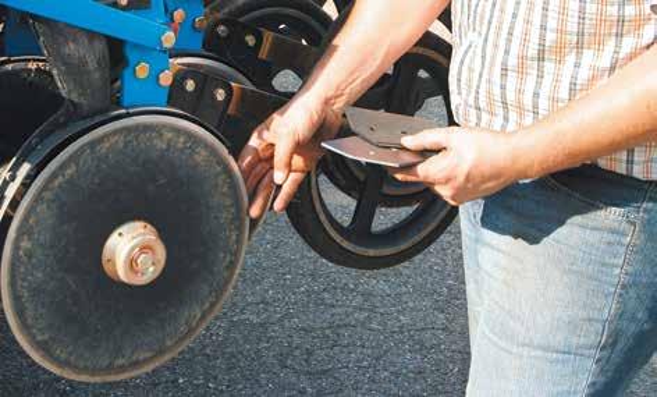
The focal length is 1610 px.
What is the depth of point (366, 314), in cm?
265.9
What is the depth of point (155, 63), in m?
1.763
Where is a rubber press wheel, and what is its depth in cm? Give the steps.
Location: (368, 192)
Edges: (343, 265), (440, 39)
Size in pixels = √((440 - 343)² + (265 - 39)²) = 246 px
Actual size ≈ 34.4 cm
Distance from the camera = focal length × actual size / size in pixels = 1610 × 34.4 / 246 = 225.1 cm
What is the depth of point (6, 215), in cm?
165.7
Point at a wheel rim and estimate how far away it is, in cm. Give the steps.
Location: (400, 100)
Edges: (355, 197), (434, 52)
Size in pixels = √((434 - 355)² + (197 - 52)²) = 165 px
Actual size ≈ 23.1 cm
Distance from the camera = focal length × actual size / size in pixels = 1610 × 23.1 / 165 = 225.4 cm
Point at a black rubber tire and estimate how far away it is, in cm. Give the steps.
Location: (351, 188)
Edges: (337, 263), (429, 32)
Size in pixels = √((429 - 337)² + (263 - 32)²) = 249 px
Actual size ≈ 34.0 cm
Distance from the camera = focal length × actual size / size in pixels = 1610 × 34.0 / 249 = 219.8 cm
